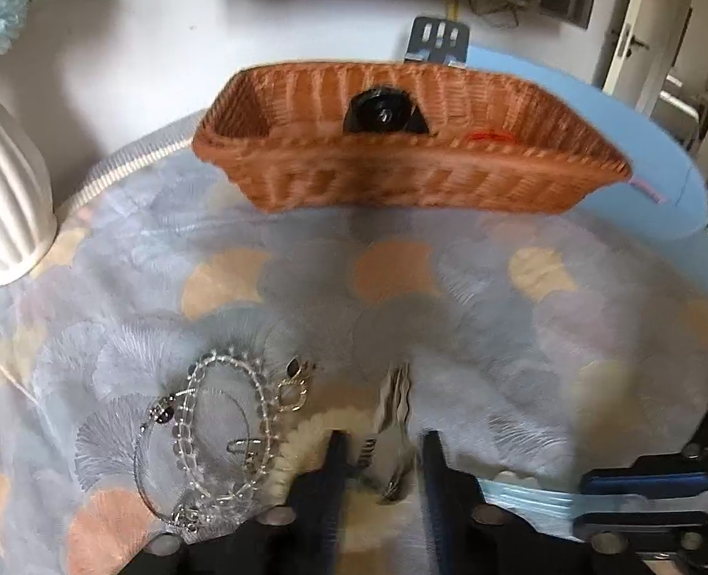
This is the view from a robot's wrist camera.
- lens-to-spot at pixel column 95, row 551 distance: 103 millimetres
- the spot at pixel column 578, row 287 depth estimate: 214 millimetres
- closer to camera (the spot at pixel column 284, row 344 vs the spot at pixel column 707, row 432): the spot at pixel column 707, row 432
